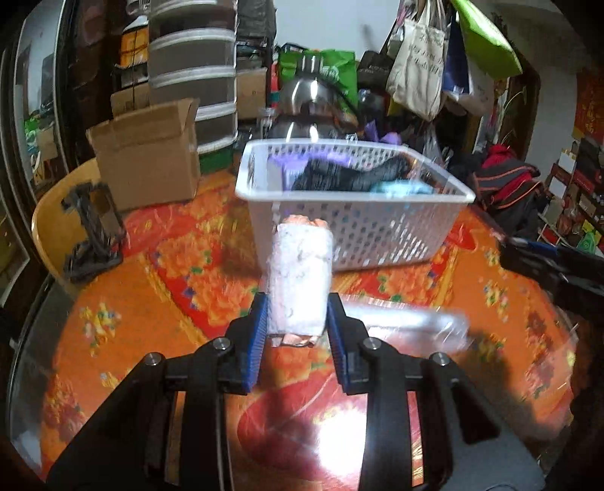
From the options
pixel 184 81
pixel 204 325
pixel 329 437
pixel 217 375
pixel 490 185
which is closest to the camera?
pixel 217 375

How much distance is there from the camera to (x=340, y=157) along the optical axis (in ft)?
1.09

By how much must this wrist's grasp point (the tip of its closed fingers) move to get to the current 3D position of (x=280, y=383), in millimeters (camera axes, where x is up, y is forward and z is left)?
(-98, 56, 13)

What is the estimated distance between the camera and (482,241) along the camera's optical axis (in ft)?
1.21

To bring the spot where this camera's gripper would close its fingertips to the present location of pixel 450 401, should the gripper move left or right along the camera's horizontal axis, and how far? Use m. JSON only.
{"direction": "right", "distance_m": 0.045}

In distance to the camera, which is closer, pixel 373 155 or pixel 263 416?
pixel 263 416

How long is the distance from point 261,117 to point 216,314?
0.50 metres

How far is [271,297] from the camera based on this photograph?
11.4 cm

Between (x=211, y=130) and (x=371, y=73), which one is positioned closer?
(x=211, y=130)

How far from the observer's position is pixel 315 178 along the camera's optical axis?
0.989ft

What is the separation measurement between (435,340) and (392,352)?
20.2 cm

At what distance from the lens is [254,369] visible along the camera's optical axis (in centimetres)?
7.2

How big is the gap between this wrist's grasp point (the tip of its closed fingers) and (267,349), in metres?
0.12

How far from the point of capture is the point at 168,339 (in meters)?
0.21

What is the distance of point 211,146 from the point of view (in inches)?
20.51

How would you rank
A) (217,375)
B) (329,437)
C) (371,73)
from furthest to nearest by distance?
(371,73) → (329,437) → (217,375)

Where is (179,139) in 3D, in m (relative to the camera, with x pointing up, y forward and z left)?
(0.179, 0.348, 0.205)

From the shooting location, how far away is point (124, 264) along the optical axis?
28.8 cm

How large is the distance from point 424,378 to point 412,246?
0.805 feet

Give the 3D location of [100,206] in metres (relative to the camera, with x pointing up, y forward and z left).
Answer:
(0.075, 0.385, 0.441)

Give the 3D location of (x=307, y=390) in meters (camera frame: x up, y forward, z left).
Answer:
(-0.138, 0.182, -0.011)

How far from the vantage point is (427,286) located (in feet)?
0.92

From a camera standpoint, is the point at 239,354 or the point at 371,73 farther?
the point at 371,73

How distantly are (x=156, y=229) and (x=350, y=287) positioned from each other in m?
0.33

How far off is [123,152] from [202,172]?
23.0cm

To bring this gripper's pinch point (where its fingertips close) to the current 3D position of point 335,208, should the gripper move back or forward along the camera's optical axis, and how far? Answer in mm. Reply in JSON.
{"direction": "forward", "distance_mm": 87}

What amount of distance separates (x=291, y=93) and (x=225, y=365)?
1.467 feet
